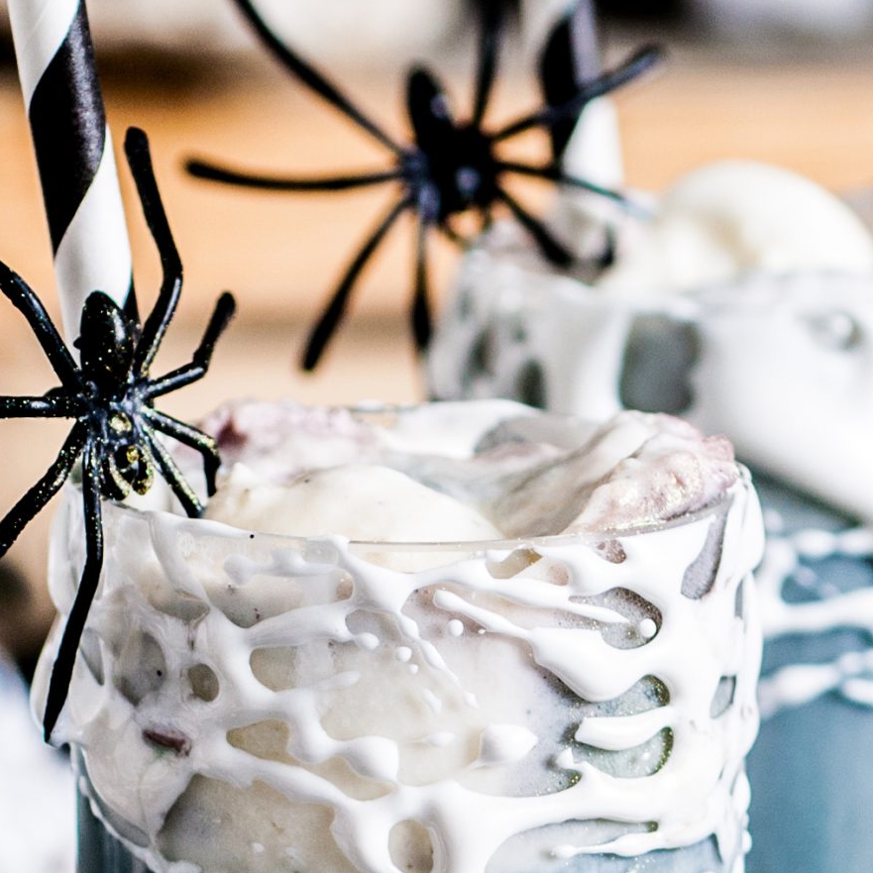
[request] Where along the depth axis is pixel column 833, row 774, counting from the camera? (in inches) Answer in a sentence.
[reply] I'd say 19.6 inches.
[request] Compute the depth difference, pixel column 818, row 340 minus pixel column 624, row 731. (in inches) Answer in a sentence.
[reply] Depth difference is 2.7 inches.
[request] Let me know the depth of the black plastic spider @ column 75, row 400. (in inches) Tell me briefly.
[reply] Around 16.9 inches.
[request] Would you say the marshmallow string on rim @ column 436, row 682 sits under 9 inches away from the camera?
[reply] Nope.
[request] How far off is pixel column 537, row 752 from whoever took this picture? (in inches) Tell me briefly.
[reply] Maybe 16.5 inches.
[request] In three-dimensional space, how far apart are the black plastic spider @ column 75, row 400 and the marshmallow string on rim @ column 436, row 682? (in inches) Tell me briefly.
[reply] About 1.7 inches apart.
